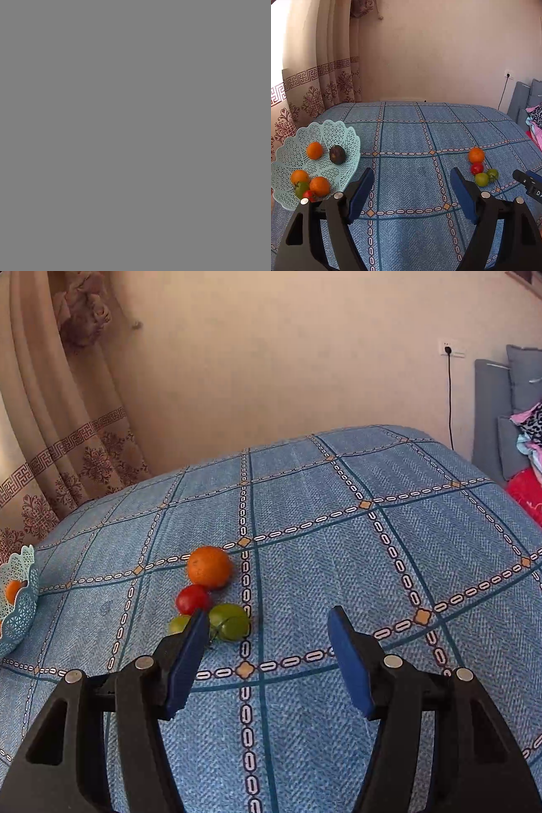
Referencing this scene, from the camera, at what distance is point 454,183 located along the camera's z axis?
0.100m

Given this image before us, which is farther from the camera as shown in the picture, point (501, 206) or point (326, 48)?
point (326, 48)

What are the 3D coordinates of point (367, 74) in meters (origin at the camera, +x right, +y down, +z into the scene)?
(-0.333, -0.513, 0.958)

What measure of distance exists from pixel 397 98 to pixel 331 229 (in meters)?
1.137

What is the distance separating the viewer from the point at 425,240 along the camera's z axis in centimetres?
14.0

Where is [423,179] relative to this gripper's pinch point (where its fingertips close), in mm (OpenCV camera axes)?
(27, 48, 100)

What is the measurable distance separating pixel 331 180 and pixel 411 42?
105.3cm

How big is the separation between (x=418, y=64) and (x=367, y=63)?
41.5cm

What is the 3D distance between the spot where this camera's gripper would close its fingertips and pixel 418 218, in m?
0.103

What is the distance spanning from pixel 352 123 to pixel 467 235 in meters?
0.382

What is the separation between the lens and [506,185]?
0.677ft

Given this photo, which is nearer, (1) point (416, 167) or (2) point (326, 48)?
(1) point (416, 167)

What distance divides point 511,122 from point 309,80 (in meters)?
0.819

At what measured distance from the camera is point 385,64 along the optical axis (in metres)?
0.928

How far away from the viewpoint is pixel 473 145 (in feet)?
1.014

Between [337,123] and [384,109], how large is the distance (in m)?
0.209

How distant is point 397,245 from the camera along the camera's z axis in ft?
0.421

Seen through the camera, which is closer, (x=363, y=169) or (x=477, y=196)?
(x=477, y=196)

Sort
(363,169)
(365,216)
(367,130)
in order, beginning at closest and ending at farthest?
(365,216) → (363,169) → (367,130)

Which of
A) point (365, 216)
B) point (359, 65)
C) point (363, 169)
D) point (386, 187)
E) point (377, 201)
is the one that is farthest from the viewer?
point (359, 65)

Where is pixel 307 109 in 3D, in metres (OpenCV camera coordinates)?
(-0.399, -0.108, 0.399)

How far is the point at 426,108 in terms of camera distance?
1.545 feet

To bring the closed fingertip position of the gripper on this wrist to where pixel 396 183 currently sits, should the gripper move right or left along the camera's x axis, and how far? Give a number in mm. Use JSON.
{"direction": "left", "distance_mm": 23}

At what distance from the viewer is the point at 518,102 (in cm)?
104.2

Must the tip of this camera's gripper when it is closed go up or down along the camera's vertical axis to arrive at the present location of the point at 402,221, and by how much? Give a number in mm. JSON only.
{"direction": "down", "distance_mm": 91}

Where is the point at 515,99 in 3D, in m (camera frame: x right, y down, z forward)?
(1.290, -0.434, 1.081)

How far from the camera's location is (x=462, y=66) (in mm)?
956
